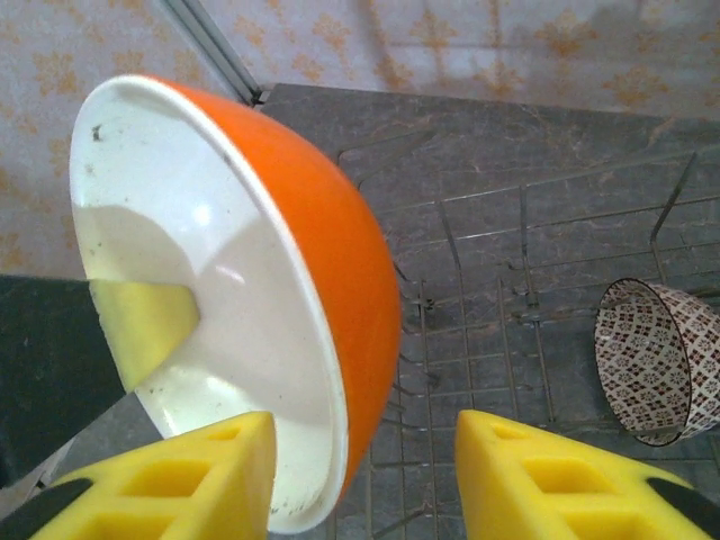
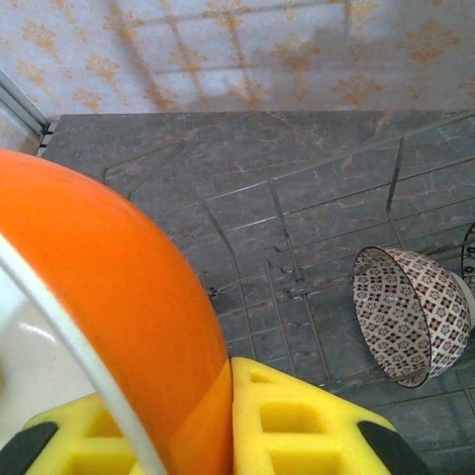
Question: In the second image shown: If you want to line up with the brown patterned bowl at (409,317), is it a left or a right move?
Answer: Right

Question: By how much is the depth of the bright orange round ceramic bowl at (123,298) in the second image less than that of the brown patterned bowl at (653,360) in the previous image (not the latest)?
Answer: 0.293 m

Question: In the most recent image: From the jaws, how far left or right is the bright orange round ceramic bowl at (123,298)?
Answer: 0.013 m left

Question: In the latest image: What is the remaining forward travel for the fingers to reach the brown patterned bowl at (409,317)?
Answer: 0.221 m

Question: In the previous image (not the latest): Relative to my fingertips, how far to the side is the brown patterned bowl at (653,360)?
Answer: 0.233 m right

